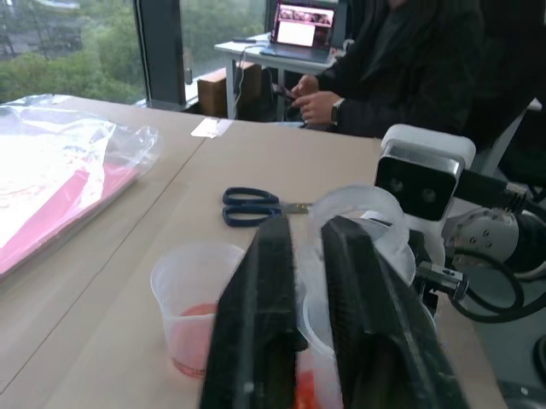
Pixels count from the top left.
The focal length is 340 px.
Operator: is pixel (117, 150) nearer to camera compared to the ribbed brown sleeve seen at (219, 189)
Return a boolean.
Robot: no ribbed brown sleeve visible
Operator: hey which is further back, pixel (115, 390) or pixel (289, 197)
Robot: pixel (289, 197)
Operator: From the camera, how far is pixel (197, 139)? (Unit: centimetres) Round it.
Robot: 63 centimetres
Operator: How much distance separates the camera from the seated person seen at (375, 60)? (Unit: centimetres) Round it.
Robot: 90 centimetres
